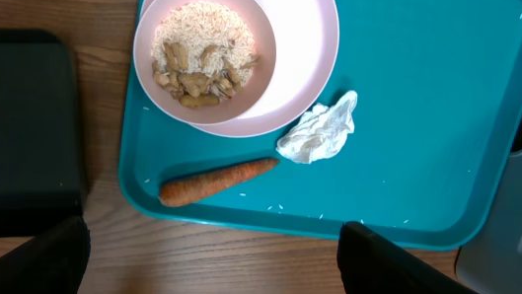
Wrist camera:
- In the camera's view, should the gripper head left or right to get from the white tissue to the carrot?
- Left.
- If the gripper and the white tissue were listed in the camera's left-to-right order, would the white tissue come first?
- No.
